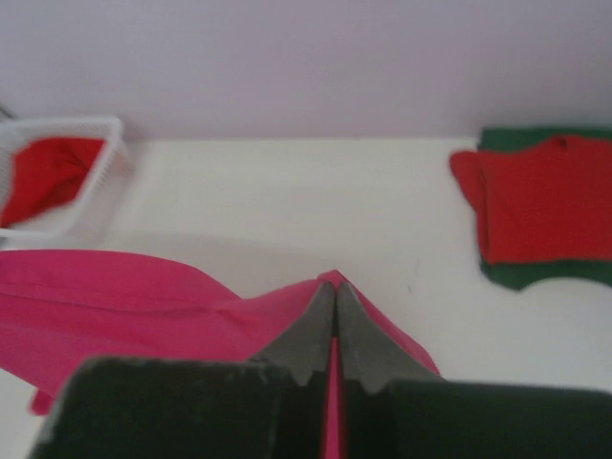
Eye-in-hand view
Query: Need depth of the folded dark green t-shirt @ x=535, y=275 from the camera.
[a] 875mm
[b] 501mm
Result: [b]
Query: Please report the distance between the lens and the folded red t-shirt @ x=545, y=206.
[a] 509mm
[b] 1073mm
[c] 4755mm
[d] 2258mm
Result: [a]
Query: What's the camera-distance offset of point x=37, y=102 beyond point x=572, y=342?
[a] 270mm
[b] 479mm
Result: [a]
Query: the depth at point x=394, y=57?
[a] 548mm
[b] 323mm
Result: [a]
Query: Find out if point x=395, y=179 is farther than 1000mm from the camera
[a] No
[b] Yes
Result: [a]
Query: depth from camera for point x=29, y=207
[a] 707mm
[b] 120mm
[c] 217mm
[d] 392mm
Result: [a]
